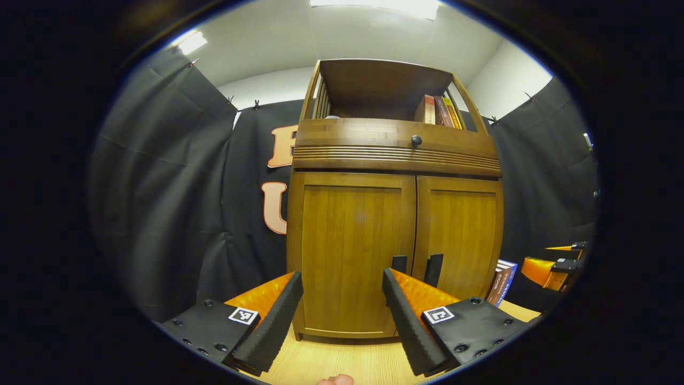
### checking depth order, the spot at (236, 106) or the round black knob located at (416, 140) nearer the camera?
The round black knob located at (416, 140), I think.

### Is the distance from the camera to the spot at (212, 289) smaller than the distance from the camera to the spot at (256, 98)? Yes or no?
Yes.

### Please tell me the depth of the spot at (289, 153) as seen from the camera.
Its depth is about 90.4 cm.

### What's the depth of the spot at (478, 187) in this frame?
The camera is 32.4 cm from the spot at (478, 187).

